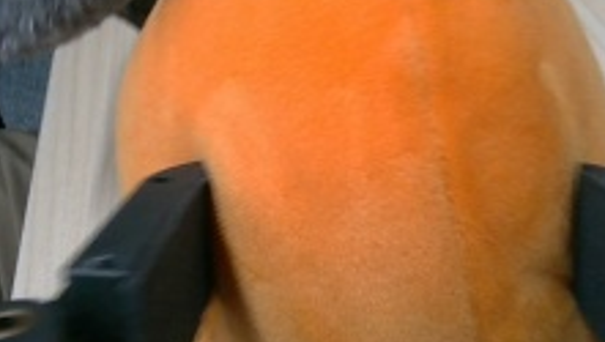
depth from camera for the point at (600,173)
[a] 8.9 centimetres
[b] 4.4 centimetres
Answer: [a] 8.9 centimetres
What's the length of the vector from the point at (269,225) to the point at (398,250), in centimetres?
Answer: 1.9 centimetres.
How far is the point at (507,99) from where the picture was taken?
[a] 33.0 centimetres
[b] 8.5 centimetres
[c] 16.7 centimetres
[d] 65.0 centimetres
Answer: [b] 8.5 centimetres
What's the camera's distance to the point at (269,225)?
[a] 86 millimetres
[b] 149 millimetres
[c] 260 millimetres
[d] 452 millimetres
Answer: [a] 86 millimetres
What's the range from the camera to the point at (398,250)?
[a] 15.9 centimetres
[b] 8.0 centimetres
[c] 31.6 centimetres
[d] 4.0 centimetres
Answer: [b] 8.0 centimetres
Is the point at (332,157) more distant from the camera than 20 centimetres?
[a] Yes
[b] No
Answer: [b] No
